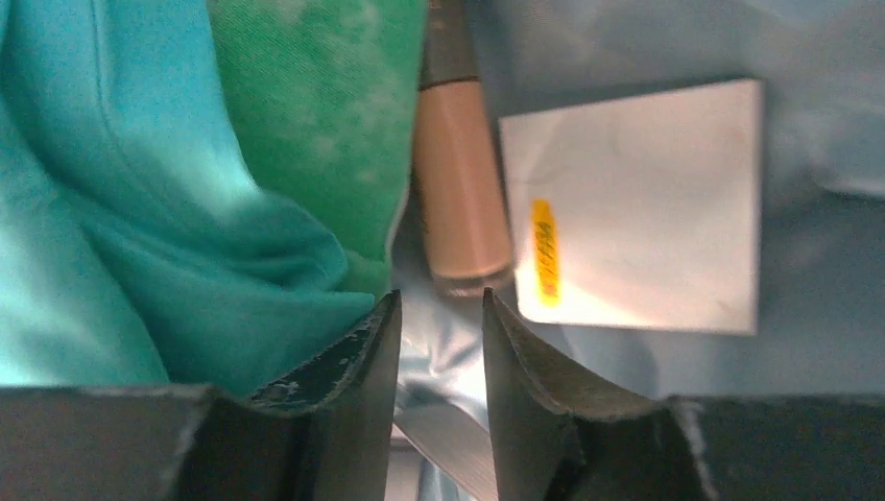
Scanning the image from left to right, is the beige tube passed before the white card at (x=637, y=209)? Return JSON.
Answer: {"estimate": "yes"}
Suppose each object is pasted where the other one was. Is the white card at (x=637, y=209) now to the right or left of the beige tube? Return JSON.
Answer: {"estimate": "left"}
